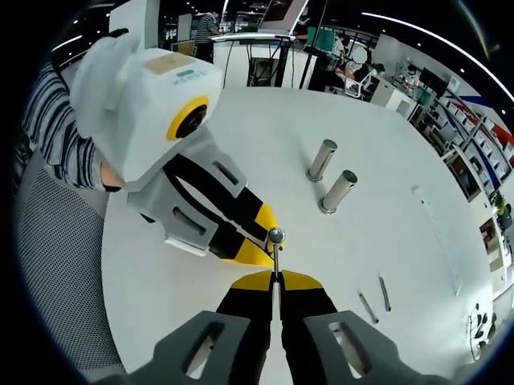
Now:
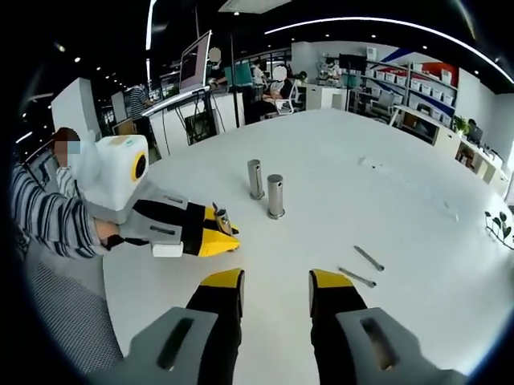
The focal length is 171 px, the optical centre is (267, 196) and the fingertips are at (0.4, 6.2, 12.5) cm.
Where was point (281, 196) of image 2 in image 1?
[343, 195]
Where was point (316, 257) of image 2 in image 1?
[345, 273]
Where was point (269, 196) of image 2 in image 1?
[332, 189]
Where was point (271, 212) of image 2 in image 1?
[323, 204]
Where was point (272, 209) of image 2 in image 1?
[326, 202]
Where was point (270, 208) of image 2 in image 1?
[324, 198]
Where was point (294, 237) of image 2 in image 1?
[335, 242]
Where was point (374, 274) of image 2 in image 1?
[381, 312]
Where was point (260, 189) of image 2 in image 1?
[321, 172]
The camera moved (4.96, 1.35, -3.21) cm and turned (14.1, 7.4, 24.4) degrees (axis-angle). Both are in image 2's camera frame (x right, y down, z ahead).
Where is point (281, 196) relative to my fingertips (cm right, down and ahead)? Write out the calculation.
Match in image 1: (343, 195)
Lens distortion: too large to triangulate
Depth by eye: about 22.9 cm
Right of the camera = (x - centre x) * depth / focal length = (281 - 267) * 22.9 / 171 = 1.9 cm
Down from the camera = (y - centre y) * depth / focal length = (196 - 196) * 22.9 / 171 = 0.0 cm
Offset = (right, down, depth) - fingertips = (1.9, 0.0, 22.9) - (0.4, 6.2, 12.5) = (1.5, -6.2, 10.4) cm
Would the fingertips close on that exact spot? no
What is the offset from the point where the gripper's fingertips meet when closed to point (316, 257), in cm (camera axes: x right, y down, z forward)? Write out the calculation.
Match in image 1: (345, 273)
Lens distortion: too large to triangulate
Depth by eye: about 19.3 cm
Right of the camera: about 6.0 cm
Down from the camera: about 7.5 cm
Offset = (right, down, depth) - fingertips = (6.0, 7.5, 19.3) - (0.4, 6.2, 12.5) = (5.6, 1.3, 6.8) cm
Would the fingertips close on that exact spot? no
